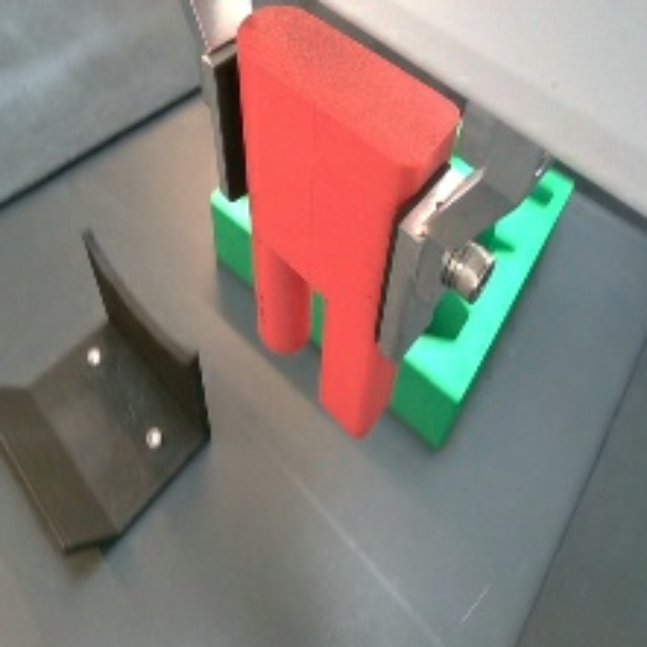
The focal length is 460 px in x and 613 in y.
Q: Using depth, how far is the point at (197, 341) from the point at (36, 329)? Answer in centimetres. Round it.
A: About 13 centimetres.
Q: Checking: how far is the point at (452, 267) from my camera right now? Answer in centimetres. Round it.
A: About 11 centimetres.
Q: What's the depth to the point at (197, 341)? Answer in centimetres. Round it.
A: About 36 centimetres.
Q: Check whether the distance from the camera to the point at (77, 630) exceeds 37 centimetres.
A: No.
